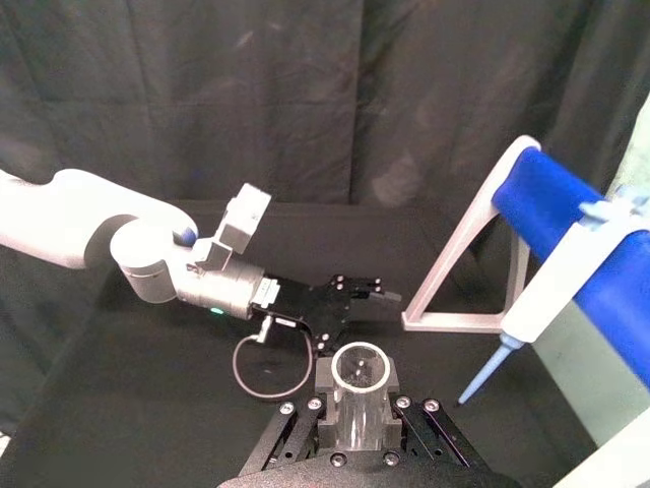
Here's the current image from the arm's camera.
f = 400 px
**Question:** What's the camera's distance to the spot at pixel x=430, y=29? Tell me briefly.
**Answer:** 67 cm.

**Question:** How big is the depth gap between the spot at pixel x=387, y=220 and the spot at pixel x=379, y=439? Answer in a sentence.
**Answer:** I'd say 64 cm.

**Question:** Estimate the distance from the camera to the spot at pixel x=453, y=171. Tell me briefly.
**Answer:** Looks like 81 cm.

**Question:** Could you estimate how far the spot at pixel x=134, y=109 is from the camera? Answer in a sentence.
**Answer:** I'd estimate 72 cm.

**Question:** whats closer to the camera the spot at pixel x=539, y=204 or the spot at pixel x=375, y=100
Tell me briefly.
**Answer:** Going with the spot at pixel x=539, y=204.

**Question:** If I drew a straight line from the spot at pixel x=134, y=109 to the spot at pixel x=387, y=220, how long would it be? Tell me briefly.
**Answer:** ~51 cm

**Question:** how far is the spot at pixel x=430, y=29 from the spot at pixel x=375, y=100 in real life
Answer in a sentence.
**Answer:** That's roughly 14 cm.

